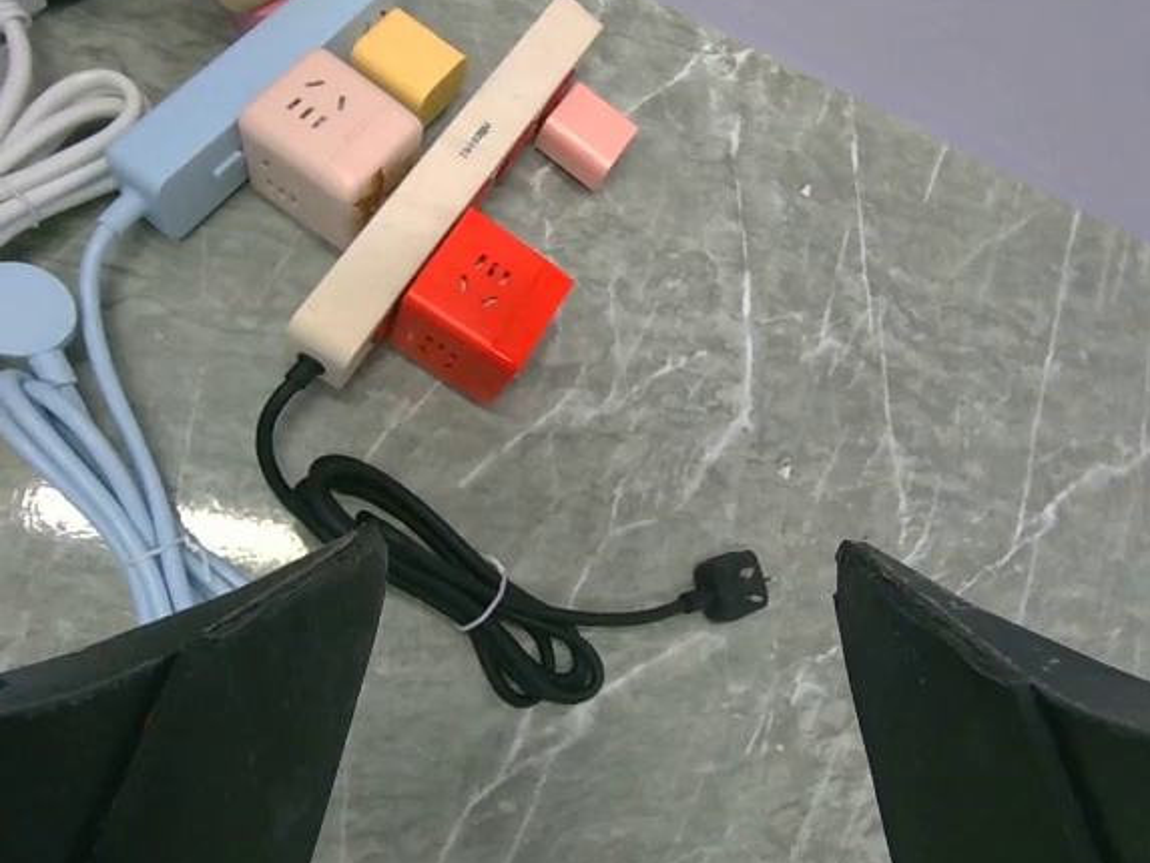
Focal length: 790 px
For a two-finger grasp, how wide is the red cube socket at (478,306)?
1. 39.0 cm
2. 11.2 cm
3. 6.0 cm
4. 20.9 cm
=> 3. 6.0 cm
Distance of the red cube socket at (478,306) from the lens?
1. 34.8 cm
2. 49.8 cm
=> 1. 34.8 cm
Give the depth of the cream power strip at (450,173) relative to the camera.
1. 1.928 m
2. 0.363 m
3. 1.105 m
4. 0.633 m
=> 2. 0.363 m
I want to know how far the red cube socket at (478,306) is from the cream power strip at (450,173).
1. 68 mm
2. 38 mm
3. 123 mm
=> 1. 68 mm
